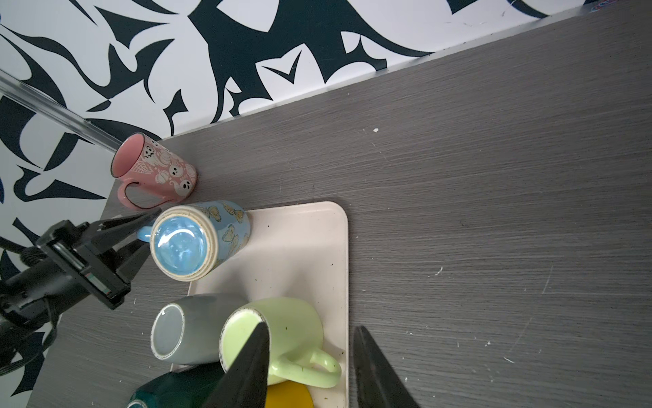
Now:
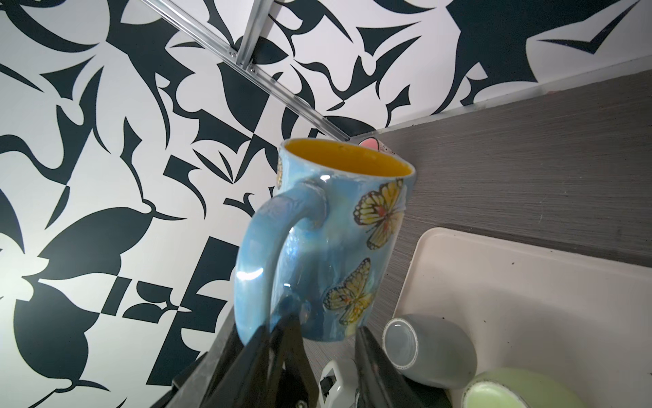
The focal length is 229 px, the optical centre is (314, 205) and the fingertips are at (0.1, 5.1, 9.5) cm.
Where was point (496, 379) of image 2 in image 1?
[247, 306]
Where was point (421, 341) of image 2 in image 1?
[189, 314]
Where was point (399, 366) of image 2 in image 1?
[166, 355]
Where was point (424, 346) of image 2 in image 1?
[192, 317]
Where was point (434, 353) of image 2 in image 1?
[205, 322]
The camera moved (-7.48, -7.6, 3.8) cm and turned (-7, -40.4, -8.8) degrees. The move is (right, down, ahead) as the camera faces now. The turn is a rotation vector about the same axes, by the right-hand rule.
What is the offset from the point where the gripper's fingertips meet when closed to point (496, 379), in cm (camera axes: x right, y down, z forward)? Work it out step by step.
Match in image 1: (247, 306)
Lens distortion: small
Without the rotation = (247, 306) rotated by (7, 40.4, 8.8) degrees = (402, 277)
Disparity in y = 277 - 379 = -102 px
Pixels from centre = 277 - 205 = 72 px
Depth = (focal length * move down - pixels from centre * move ahead) / disparity = (229 * (-7.6) - 72 * 3.8) / (-102) = (-1740.4 - 273.6) / (-102) = -2014 / (-102) = 19.7 cm
Right of the camera: about 15.8 cm
Down from the camera: about 13.9 cm
Offset = (right, down, depth) - fingertips = (15.8, 13.9, 19.7) - (0.1, 5.1, 9.5) = (15.7, 8.8, 10.2) cm
Between the fingers? no
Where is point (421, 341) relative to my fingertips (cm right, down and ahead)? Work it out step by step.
Match in image 1: (189, 314)
Lens distortion: small
Without the rotation = (189, 314) rotated by (7, 40.4, 8.8) degrees = (352, 265)
Disparity in y = 265 - 341 = -76 px
Pixels from centre = 265 - 205 = 60 px
Depth = (focal length * move down - pixels from centre * move ahead) / disparity = (229 * (-7.6) - 60 * 3.8) / (-76) = (-1740.4 - 228) / (-76) = -1968.4 / (-76) = 25.9 cm
Right of the camera: about 12.3 cm
Down from the camera: about 14.3 cm
Offset = (right, down, depth) - fingertips = (12.3, 14.3, 25.9) - (0.1, 5.1, 9.5) = (12.2, 9.2, 16.4) cm
Between the fingers? no
